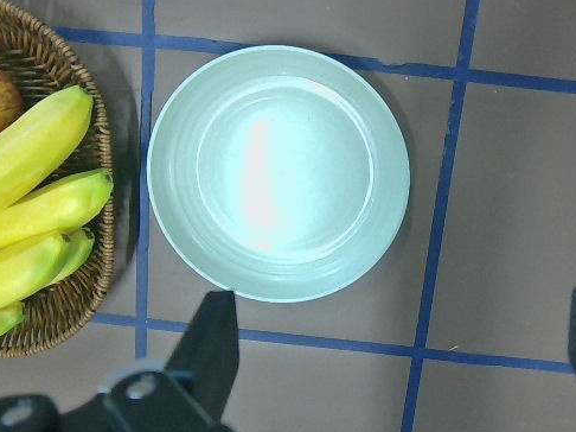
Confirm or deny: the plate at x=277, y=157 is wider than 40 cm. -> No
